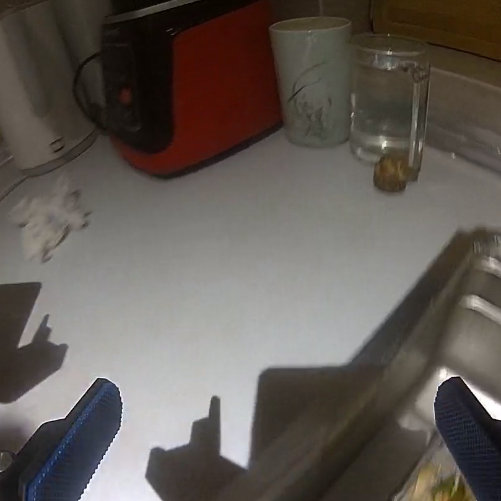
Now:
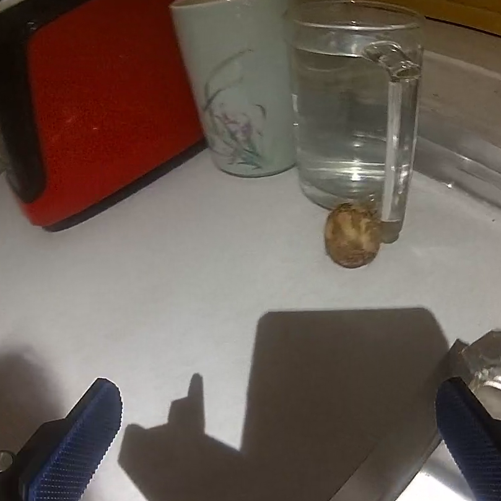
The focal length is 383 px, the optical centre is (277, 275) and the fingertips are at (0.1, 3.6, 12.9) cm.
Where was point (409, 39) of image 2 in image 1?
[422, 60]
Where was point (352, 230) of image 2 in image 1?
[392, 168]
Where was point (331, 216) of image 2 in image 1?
[378, 162]
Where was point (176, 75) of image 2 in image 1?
[265, 76]
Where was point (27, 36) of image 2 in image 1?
[169, 38]
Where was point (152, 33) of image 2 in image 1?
[252, 45]
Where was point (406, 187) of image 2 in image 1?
[422, 152]
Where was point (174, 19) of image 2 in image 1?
[271, 37]
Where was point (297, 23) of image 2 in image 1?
[358, 48]
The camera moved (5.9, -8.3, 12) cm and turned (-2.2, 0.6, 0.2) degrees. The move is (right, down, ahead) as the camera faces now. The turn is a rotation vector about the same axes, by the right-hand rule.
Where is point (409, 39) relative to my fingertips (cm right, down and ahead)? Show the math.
Same point in image 1: (422, 60)
Lens distortion: too large to triangulate
Estimated depth ≈ 15.8 cm
Right of the camera ≈ 6.6 cm
Down from the camera ≈ -11.9 cm
From the fingertips = (right, down, depth) - fingertips = (6.6, -11.9, 15.8) - (0.1, 3.6, 12.9) = (6.5, -15.5, 2.9) cm
Between the fingers? no
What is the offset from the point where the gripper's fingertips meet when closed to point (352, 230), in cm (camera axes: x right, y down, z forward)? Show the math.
Same point in image 1: (392, 168)
Lens distortion: too large to triangulate
Estimated depth ≈ 20.2 cm
Right of the camera = (x - centre x) × depth / focal length = (352 - 277) × 20.2 / 383 = 4.0 cm
Down from the camera = (y - centre y) × depth / focal length = (230 - 275) × 20.2 / 383 = -2.4 cm
From the fingertips = (right, down, depth) - fingertips = (4.0, -2.4, 20.2) - (0.1, 3.6, 12.9) = (3.9, -6.0, 7.3) cm
Between the fingers? no
